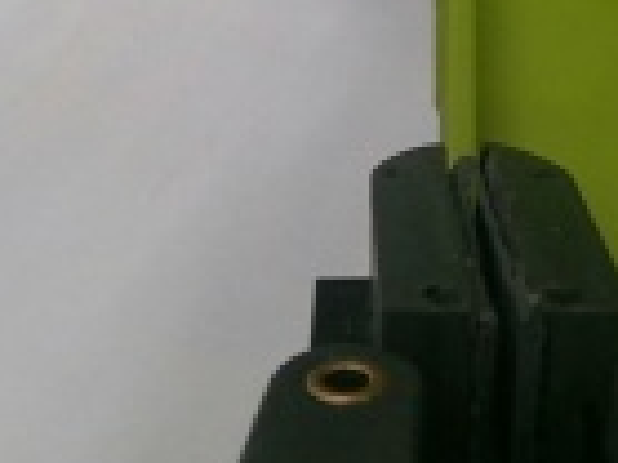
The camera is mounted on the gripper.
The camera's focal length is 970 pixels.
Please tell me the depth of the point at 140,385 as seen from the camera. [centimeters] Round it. 26 centimeters
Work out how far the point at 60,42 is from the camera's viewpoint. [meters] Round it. 0.35 meters
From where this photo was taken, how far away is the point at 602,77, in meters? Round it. 0.11 meters
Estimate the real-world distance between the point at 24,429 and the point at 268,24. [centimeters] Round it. 15 centimeters
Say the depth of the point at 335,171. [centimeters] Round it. 28 centimeters
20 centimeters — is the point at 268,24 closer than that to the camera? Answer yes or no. No
